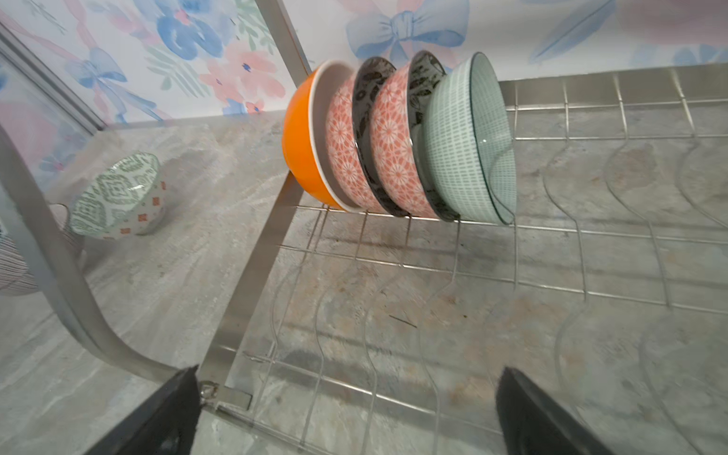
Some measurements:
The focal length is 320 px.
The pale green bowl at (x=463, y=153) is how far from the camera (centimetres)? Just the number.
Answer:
18.4
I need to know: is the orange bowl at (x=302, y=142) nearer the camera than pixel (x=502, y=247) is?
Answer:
yep
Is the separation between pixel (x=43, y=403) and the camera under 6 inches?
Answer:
nope
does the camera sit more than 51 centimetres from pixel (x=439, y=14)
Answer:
nope
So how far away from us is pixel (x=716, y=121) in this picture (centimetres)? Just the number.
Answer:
28.1
